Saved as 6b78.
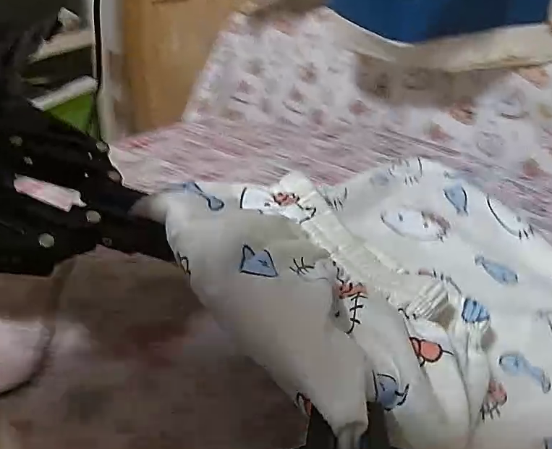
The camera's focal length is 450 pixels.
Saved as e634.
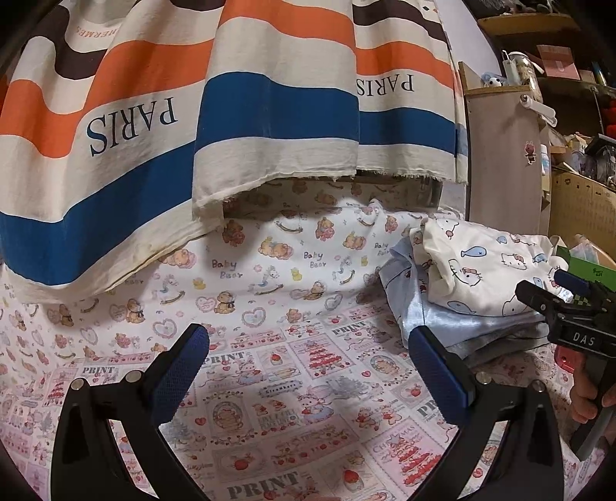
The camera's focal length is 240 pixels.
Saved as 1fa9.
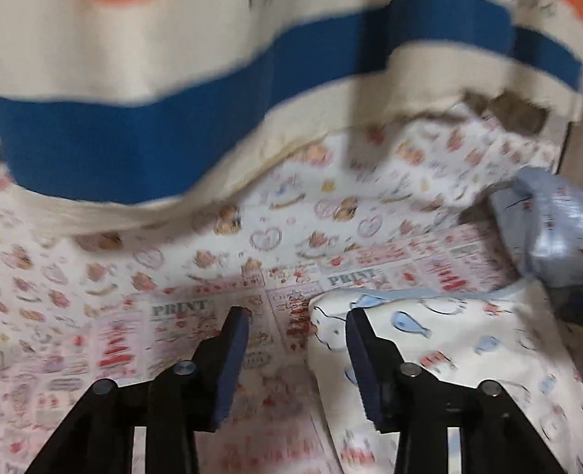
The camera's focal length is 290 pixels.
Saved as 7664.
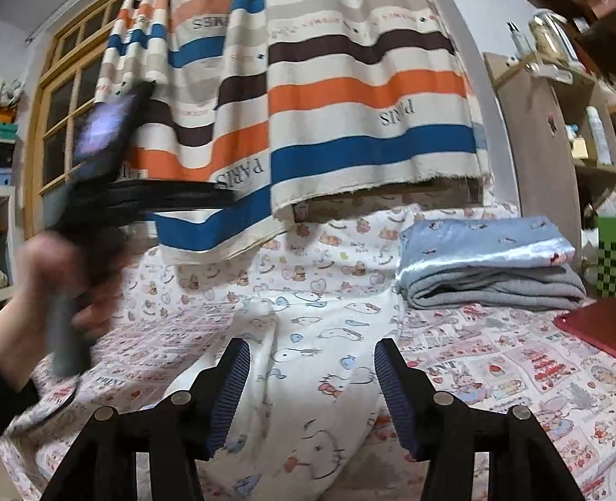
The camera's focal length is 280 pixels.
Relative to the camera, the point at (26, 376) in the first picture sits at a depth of twenty-three centimetres.
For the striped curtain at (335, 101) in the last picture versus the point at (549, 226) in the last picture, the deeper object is the striped curtain at (335, 101) in the last picture.
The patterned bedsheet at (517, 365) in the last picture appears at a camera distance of eighteen centimetres.
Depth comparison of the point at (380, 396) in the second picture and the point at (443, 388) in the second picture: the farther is the point at (380, 396) in the second picture.
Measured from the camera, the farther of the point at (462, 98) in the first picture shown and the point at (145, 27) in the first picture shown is the point at (145, 27) in the first picture shown.
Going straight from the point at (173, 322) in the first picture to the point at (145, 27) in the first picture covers one hundred thirty-four centimetres.
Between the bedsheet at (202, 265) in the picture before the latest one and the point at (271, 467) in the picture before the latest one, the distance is twenty-one centimetres.
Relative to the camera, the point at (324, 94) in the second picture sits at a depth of twenty-three centimetres.
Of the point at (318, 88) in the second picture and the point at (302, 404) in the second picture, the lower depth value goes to the point at (302, 404) in the second picture.
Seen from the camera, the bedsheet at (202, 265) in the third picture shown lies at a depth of twenty-nine centimetres.
